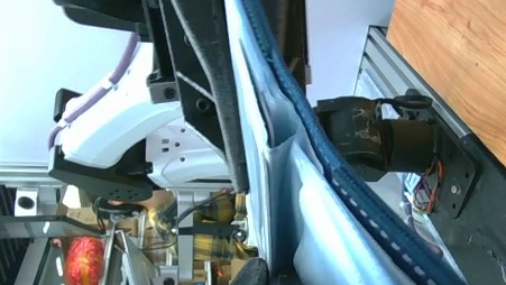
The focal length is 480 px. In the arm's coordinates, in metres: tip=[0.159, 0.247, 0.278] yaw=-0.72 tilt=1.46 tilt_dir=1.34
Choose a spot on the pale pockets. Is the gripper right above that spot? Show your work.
Pale pockets: pixel (337, 248)
Where the gripper would land: right of the image
Error right in the image ≈ 0.047 m (measured in the arm's xy plane; from this camera angle, the point appears left of the landing spot)
Error up in the image ≈ 0.001 m
Image right, in the arm's axes = (cos(yaw), sin(yaw)) = (cos(-0.72), sin(-0.72)) = (0.752, -0.659)
Image up, in the arm's axes = (-sin(yaw), cos(yaw)) = (0.659, 0.752)
Move = error right * image right + error up * image up = 0.047 * (0.752, -0.659) + 0.001 * (0.659, 0.752) = (0.036, -0.030) m
New position = tip + move = (0.159, 0.247) + (0.036, -0.030) = (0.195, 0.217) m
Length of the move = sqrt(0.036^2 + (-0.030)^2) = 0.047 m
Lined up (within 0.02 m)? 0.047 >= 0.02, so no
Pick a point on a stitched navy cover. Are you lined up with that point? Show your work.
Stitched navy cover: pixel (392, 236)
Where the gripper would land: right of the image
Error right in the image ≈ 0.060 m (measured in the arm's xy plane; from this camera angle, the point appears left of the landing spot)
Error up in the image ≈ 0.002 m
Image right, in the arm's axes = (cos(yaw), sin(yaw)) = (cos(-0.72), sin(-0.72)) = (0.752, -0.659)
Image up, in the arm's axes = (-sin(yaw), cos(yaw)) = (0.659, 0.752)
Move = error right * image right + error up * image up = 0.060 * (0.752, -0.659) + 0.002 * (0.659, 0.752) = (0.046, -0.038) m
New position = tip + move = (0.159, 0.247) + (0.046, -0.038) = (0.205, 0.209) m
Length of the move = sqrt(0.046^2 + (-0.038)^2) = 0.060 m
Lined up (within 0.02 m)? 0.060 >= 0.02, so no
